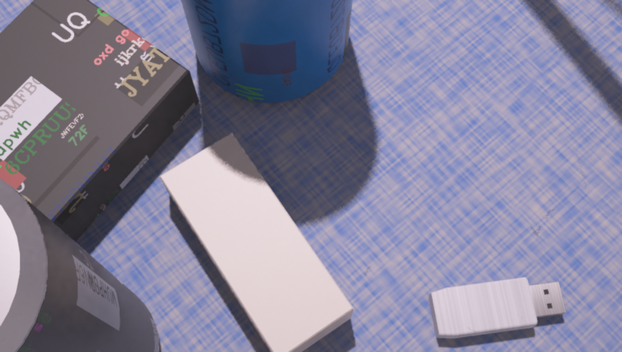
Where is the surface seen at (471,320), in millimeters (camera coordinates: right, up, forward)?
(59, -53, 274)

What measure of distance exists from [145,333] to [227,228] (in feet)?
0.153

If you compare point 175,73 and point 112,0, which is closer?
point 175,73

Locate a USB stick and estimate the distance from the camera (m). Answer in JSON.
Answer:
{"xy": [493, 306], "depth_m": 0.276}

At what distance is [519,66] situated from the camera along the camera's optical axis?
31.9 cm

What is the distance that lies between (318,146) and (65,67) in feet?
0.339

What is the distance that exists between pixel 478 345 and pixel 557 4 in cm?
15.5

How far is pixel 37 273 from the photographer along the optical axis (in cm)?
15.4

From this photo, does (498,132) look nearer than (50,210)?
No

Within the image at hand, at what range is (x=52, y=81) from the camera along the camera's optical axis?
283mm

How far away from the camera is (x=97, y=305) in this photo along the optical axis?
0.635ft

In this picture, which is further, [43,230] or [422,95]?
[422,95]

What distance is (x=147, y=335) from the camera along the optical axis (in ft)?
0.834

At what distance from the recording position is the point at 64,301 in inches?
6.59

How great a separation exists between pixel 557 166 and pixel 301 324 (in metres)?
0.125

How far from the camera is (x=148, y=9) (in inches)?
12.90

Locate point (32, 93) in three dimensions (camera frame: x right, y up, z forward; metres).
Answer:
(-0.105, 0.031, 0.282)

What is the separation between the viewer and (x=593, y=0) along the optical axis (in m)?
0.330
